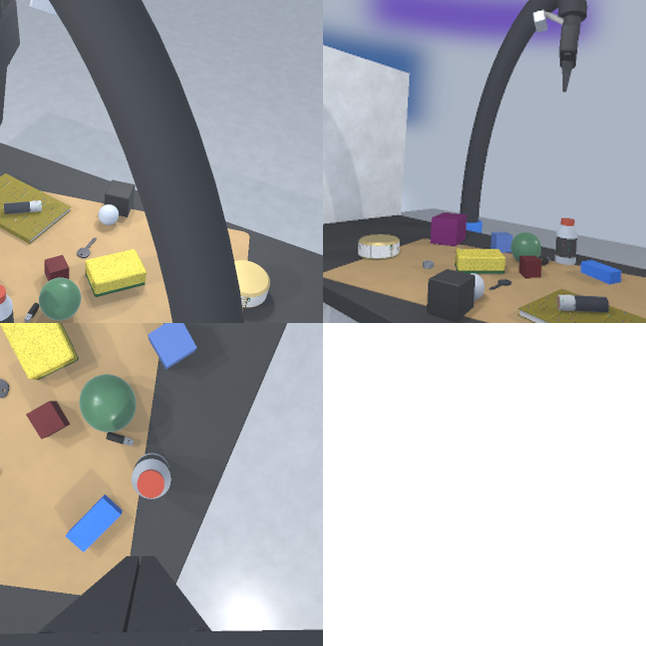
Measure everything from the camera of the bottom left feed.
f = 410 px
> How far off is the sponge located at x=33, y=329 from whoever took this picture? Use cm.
About 48.2 cm
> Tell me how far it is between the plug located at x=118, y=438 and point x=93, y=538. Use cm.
About 13.4 cm
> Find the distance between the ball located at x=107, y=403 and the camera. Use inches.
About 18.3 in
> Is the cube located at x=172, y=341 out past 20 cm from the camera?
Yes
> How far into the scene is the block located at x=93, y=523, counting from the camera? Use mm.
About 537 mm
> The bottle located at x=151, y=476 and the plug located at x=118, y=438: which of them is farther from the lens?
The plug
